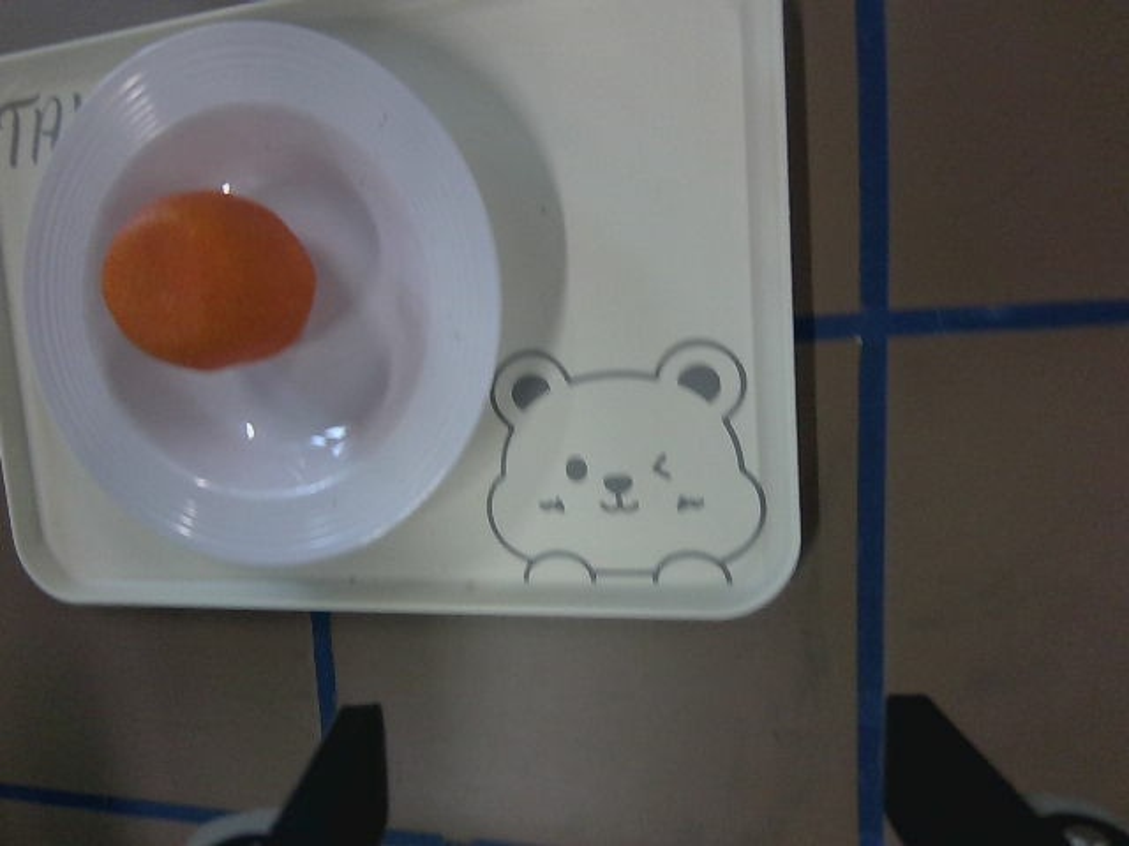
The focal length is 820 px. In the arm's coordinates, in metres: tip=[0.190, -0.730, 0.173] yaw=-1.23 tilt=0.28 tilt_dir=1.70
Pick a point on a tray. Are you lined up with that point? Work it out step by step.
Tray: pixel (653, 212)
Where the gripper would land: (717, 540)
Offset right in the image ≈ -0.022 m
Offset up in the image ≈ 0.130 m
Image right, in the arm's axes = (cos(yaw), sin(yaw)) = (cos(-1.23), sin(-1.23)) = (0.334, -0.942)
Image up, in the arm's axes = (-sin(yaw), cos(yaw)) = (0.942, 0.334)
Move = offset right × image right + offset up × image up = -0.022 × (0.334, -0.942) + 0.130 × (0.942, 0.334) = (0.115, 0.064) m
Goal = tip + move = (0.190, -0.730) + (0.115, 0.064) = (0.305, -0.666) m
Distance to move = √(0.115² + 0.064²) = 0.132 m
Lined up (within 0.02 m)? 0.132 ≥ 0.02, so no
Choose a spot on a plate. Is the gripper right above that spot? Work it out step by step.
Plate: pixel (441, 263)
Where the gripper would land: (717, 540)
Offset right in the image ≈ -0.105 m
Offset up in the image ≈ 0.114 m
Image right, in the arm's axes = (cos(yaw), sin(yaw)) = (cos(-1.23), sin(-1.23)) = (0.334, -0.942)
Image up, in the arm's axes = (-sin(yaw), cos(yaw)) = (0.942, 0.334)
Move = offset right × image right + offset up × image up = -0.105 × (0.334, -0.942) + 0.114 × (0.942, 0.334) = (0.072, 0.137) m
Goal = tip + move = (0.190, -0.730) + (0.072, 0.137) = (0.262, -0.593) m
Distance to move = √(0.072² + 0.137²) = 0.155 m
Lined up (within 0.02 m)? 0.155 ≥ 0.02, so no
